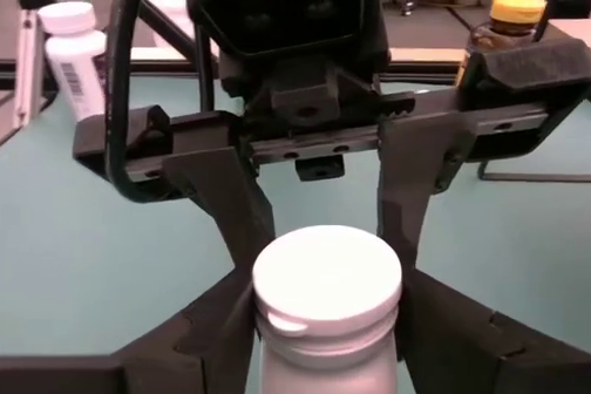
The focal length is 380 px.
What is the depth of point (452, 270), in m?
0.289
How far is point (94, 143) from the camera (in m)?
0.135
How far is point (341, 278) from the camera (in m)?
0.091
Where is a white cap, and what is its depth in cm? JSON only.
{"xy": [73, 22], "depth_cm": 38.1}
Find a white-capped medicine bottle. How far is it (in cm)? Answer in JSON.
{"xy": [327, 270], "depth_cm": 9.3}
